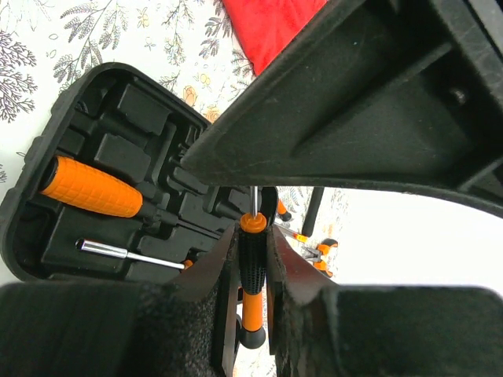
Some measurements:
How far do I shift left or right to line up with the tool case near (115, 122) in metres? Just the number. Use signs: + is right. -0.094
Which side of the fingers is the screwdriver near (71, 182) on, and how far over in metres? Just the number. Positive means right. -0.104
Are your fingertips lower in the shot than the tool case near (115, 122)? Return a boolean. True
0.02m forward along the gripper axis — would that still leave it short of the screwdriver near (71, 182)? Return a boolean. True
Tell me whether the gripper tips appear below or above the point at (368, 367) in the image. Above
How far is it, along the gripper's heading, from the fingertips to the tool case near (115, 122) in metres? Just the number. 0.088
